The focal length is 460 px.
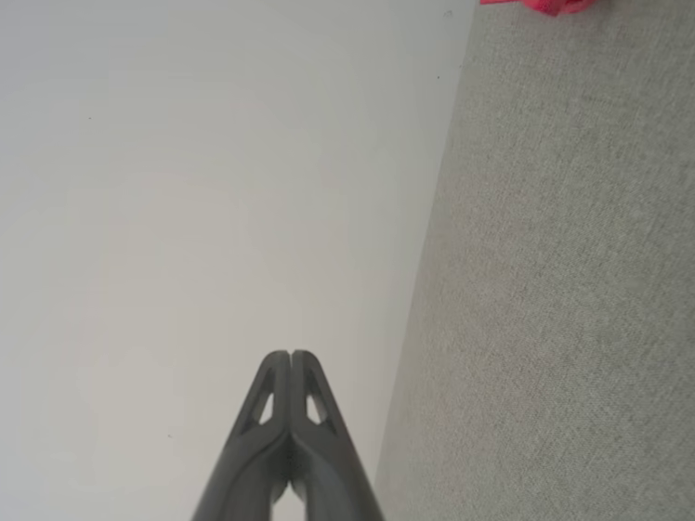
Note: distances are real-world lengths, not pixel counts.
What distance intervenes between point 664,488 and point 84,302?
0.61m

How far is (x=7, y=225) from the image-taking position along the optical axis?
0.51m

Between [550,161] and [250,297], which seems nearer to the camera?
[550,161]

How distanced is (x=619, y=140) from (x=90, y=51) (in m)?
0.50

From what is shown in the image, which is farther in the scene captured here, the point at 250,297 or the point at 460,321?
the point at 250,297

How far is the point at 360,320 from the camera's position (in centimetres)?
65.3

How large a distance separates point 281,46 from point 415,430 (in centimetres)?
41.7

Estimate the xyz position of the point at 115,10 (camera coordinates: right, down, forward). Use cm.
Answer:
(-23.9, -25.9, 45.1)

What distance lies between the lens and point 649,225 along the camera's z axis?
16.8 cm

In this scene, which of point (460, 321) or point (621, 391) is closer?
point (621, 391)

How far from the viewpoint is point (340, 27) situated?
0.51 m

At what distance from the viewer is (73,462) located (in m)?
0.64

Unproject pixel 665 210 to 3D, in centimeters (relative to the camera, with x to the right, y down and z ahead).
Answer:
(10.3, -1.6, 16.2)

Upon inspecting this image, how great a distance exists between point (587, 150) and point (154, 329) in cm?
54.6

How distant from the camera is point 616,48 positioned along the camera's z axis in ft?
0.61

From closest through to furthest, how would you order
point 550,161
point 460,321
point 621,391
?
point 621,391
point 550,161
point 460,321

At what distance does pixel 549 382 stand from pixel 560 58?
14.6cm

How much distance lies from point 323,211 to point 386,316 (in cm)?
18.7

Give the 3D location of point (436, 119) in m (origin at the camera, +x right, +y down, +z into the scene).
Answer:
(0.105, -0.171, 0.586)

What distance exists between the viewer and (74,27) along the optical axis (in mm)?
450

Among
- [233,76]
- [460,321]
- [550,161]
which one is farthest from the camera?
[233,76]

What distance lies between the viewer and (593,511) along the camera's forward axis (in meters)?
0.19

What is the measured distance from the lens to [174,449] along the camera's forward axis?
664 millimetres
